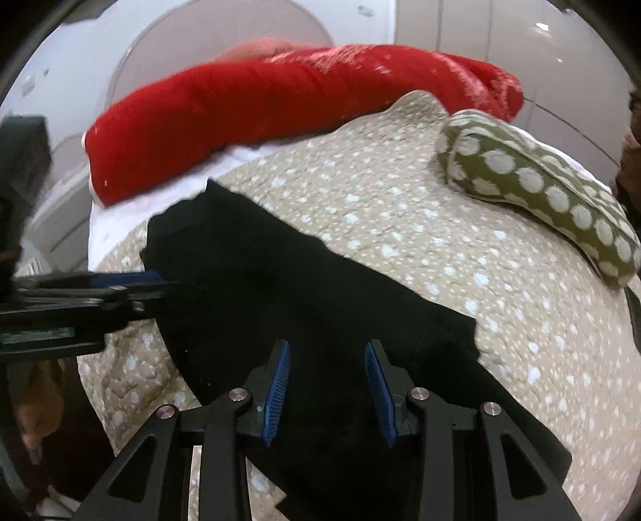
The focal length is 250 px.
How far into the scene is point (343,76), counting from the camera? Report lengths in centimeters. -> 32.6 centimeters
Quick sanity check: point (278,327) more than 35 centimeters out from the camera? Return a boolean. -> false
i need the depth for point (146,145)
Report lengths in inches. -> 9.9 inches
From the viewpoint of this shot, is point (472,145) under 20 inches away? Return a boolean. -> true
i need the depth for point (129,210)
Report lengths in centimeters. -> 27.1 centimeters
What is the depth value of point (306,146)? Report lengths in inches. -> 13.8 inches
